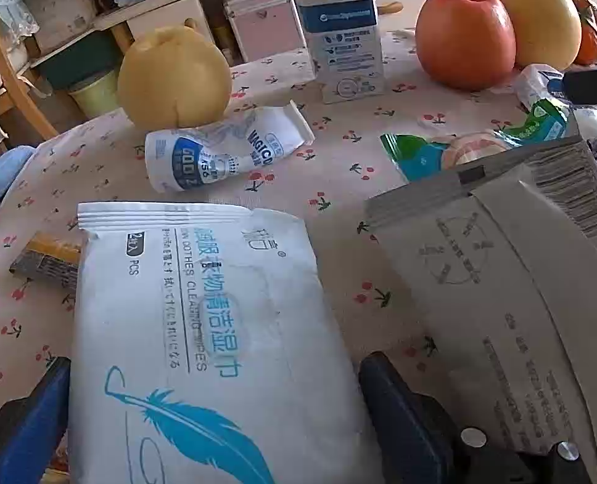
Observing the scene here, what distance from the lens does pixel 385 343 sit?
0.425ft

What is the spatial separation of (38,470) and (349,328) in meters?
0.11

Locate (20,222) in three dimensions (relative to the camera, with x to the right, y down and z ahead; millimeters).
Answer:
(-208, -17, 230)

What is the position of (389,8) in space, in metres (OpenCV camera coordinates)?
(0.350, -0.785, 1.090)

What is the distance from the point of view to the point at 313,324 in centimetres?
11.5

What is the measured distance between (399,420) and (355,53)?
8.24 inches

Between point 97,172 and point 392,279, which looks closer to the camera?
point 392,279

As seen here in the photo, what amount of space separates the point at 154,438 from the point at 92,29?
4.414 ft

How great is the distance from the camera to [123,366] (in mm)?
90

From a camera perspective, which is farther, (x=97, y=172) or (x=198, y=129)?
(x=97, y=172)

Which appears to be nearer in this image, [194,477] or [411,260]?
[194,477]

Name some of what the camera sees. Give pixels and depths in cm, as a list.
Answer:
- white feather-printed wipes pack (218, 383): 9.2 cm

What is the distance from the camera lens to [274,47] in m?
1.11

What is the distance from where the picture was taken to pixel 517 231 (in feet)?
0.32

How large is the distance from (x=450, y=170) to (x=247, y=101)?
0.619ft

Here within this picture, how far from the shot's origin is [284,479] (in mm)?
77

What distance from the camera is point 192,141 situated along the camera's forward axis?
0.20 m

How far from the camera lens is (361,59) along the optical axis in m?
0.22
